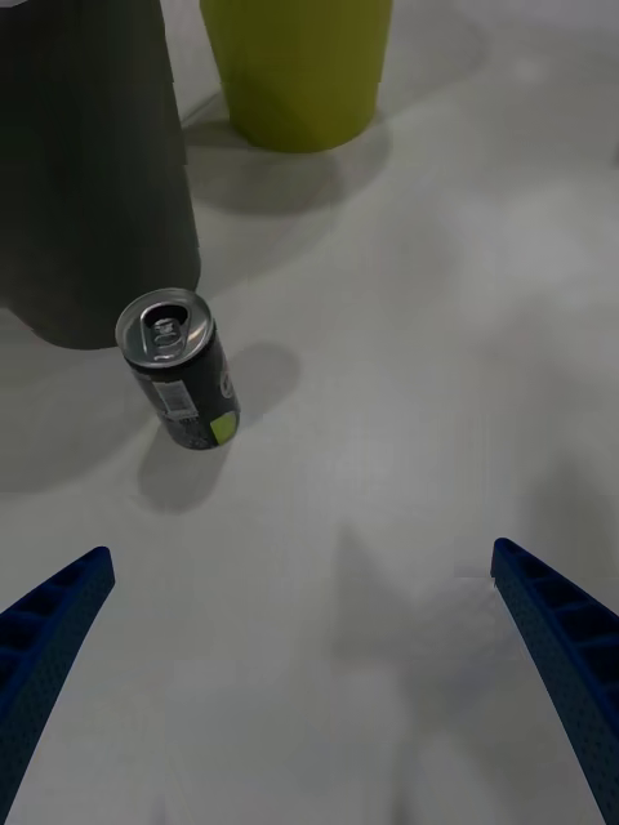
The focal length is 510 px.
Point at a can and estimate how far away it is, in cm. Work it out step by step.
Location: (177, 351)
Edge pixels: (143, 389), (222, 349)
Span in the image = sqrt((222 - 143)^2 + (389 - 349)^2) = 89 px
Real span ≈ 4.9 cm
Distance = focal length * real span / span in the image = 510 * 4.9 / 89 = 28.1 cm
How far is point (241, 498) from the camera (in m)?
0.329
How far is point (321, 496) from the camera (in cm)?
32.8
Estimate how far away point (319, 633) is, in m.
0.289
